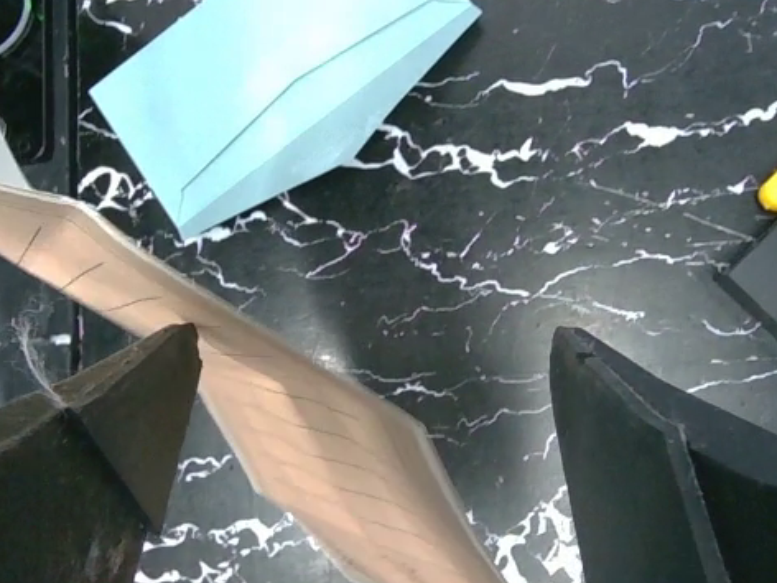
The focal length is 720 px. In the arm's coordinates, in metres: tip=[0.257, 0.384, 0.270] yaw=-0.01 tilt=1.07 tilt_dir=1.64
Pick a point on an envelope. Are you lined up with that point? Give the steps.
Envelope: pixel (252, 99)
Where the gripper would land if lowered vertically: (455, 373)
Error right in the image ≈ -0.119 m
Error up in the image ≈ 0.165 m
Image right, in the arm's axes = (cos(yaw), sin(yaw)) = (cos(-0.01), sin(-0.01)) = (1.000, -0.010)
Image up, in the arm's axes = (-sin(yaw), cos(yaw)) = (0.010, 1.000)
Move = error right × image right + error up × image up = -0.119 × (1.000, -0.010) + 0.165 × (0.010, 1.000) = (-0.117, 0.166) m
New position = tip + move = (0.257, 0.384) + (-0.117, 0.166) = (0.140, 0.550) m
Distance to move = √((-0.117)² + 0.166²) = 0.203 m
Lined up (within 0.02 m)? 0.203 ≥ 0.02, so no
